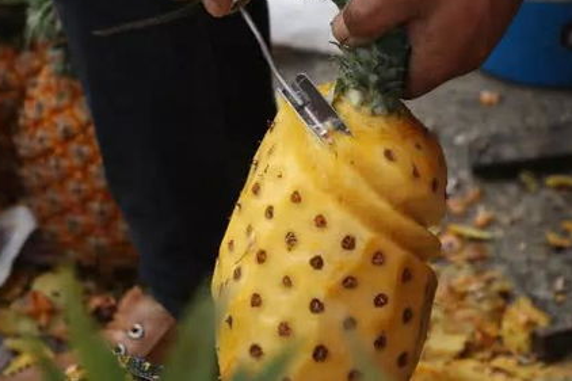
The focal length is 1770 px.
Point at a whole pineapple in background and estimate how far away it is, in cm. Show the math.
Position in the image: (69, 172)
Endpoints: (45, 53), (96, 265)
Span in pixels = √((96 − 45)² + (265 − 53)²) = 218 px
True span ≈ 15.0 cm
Distance from the camera = focal length × true span ÷ span in pixels = 1770 × 15.0 ÷ 218 = 121.8 cm
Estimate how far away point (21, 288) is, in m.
1.279
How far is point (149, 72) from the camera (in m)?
1.052
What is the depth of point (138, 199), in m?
1.087
